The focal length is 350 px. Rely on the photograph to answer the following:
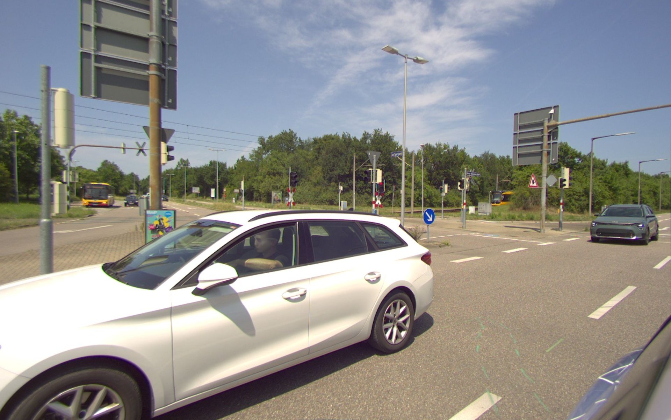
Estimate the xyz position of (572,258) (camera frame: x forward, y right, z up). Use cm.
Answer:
(962, 671, -141)

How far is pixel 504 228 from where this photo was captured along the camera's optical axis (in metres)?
20.1

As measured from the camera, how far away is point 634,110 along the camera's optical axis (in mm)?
15757

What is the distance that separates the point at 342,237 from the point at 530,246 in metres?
10.8

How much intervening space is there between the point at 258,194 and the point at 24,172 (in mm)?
41748

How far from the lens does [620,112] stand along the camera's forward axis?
16.1 meters

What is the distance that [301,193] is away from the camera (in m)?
59.8

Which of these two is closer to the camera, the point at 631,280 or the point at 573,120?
the point at 631,280

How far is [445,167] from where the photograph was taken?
73363 millimetres

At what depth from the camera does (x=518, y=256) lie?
10179 mm

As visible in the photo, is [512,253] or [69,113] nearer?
[69,113]

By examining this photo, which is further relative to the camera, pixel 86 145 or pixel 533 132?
pixel 86 145

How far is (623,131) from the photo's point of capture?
36.3 metres

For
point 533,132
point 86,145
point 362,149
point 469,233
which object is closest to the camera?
point 469,233

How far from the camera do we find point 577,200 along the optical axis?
44.2 m

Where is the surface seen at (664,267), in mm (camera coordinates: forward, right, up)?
(8284, 7952, -1421)

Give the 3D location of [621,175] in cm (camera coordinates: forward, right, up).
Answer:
(5991, 5025, 513)

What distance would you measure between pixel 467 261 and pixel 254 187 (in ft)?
232

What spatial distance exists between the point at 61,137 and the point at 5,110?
145ft

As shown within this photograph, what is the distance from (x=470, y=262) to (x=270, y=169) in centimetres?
6546

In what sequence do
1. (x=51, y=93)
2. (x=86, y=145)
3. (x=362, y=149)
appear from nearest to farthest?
(x=51, y=93)
(x=86, y=145)
(x=362, y=149)

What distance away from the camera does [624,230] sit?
532 inches

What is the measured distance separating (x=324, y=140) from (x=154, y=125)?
6625 centimetres
